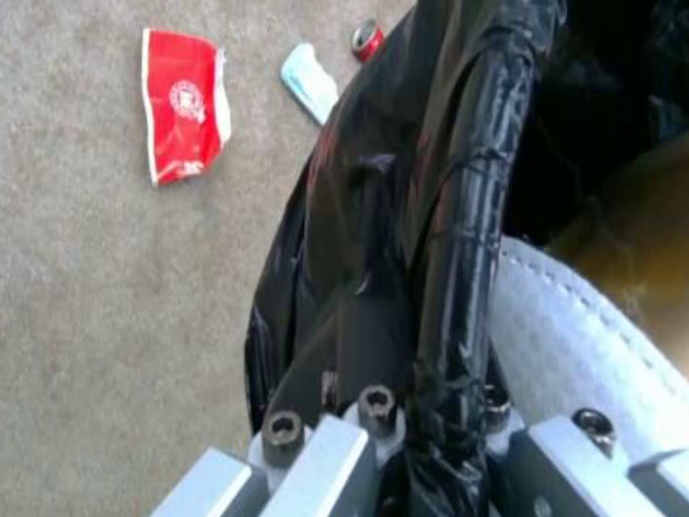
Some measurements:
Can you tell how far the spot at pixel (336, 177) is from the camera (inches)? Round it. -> 5 in
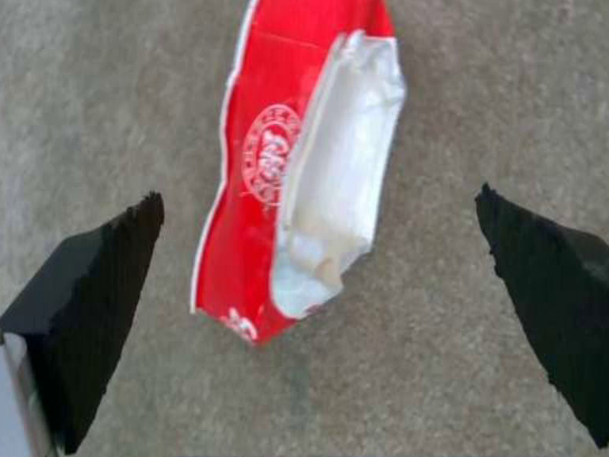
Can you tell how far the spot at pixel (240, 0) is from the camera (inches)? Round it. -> 10 in
